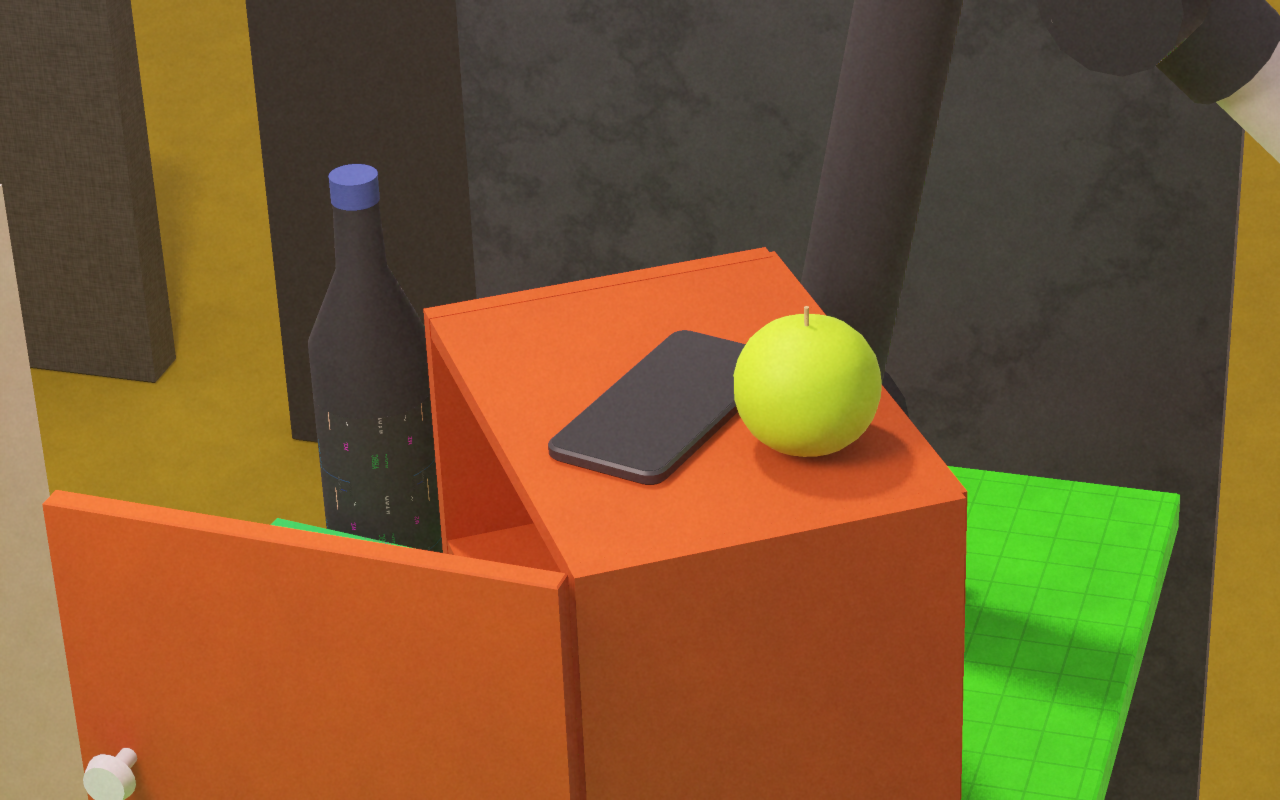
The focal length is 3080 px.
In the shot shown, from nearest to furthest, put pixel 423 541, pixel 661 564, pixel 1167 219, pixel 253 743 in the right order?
pixel 661 564 → pixel 253 743 → pixel 423 541 → pixel 1167 219

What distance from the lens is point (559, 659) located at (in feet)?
4.900

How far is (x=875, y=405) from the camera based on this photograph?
5.086 feet

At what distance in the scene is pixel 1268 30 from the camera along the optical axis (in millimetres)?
1552

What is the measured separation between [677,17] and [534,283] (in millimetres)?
260

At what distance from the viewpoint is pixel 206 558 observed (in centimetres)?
153.8

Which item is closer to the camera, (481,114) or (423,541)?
(423,541)

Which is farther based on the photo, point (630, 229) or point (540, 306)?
point (630, 229)

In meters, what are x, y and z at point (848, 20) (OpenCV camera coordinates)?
(0.147, -0.267, 2.171)

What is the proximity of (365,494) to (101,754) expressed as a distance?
36.5cm

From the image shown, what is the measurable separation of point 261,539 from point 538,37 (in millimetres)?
809

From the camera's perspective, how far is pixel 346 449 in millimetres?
1941

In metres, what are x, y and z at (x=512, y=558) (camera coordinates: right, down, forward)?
(-0.073, 0.091, 1.766)

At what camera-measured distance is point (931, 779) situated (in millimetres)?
1609

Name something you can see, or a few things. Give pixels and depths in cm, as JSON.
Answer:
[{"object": "phone", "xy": [655, 411], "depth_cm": 159.8}]

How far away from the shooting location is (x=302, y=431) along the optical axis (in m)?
3.670

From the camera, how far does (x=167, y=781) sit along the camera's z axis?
1.624 m

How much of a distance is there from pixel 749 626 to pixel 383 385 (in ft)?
1.517
